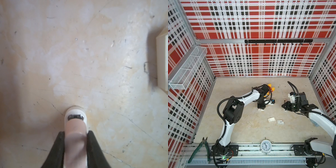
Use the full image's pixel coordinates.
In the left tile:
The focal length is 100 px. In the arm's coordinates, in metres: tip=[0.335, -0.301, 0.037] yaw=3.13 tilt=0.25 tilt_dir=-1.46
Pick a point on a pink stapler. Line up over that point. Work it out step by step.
Pink stapler: pixel (75, 123)
Spot straight below the gripper: (74, 138)
Error right in the picture ≈ 0.000 m
Error up in the picture ≈ 0.015 m
Picture right, in the arm's axes = (cos(yaw), sin(yaw)) = (cos(3.13), sin(3.13)) = (-1.000, 0.012)
Picture up, in the arm's axes = (-sin(yaw), cos(yaw)) = (-0.012, -1.000)
Move = error right · picture right + error up · picture up = 0.000 · (-1.000, 0.012) + 0.015 · (-0.012, -1.000) = (0.000, -0.015) m
New position = tip + move = (0.335, -0.301) + (0.000, -0.015) = (0.335, -0.316) m
Length of the move = √(0.000² + (-0.015)²) = 0.015 m
Lined up to begin with (within 0.02 m)? 0.015 < 0.02, so yes
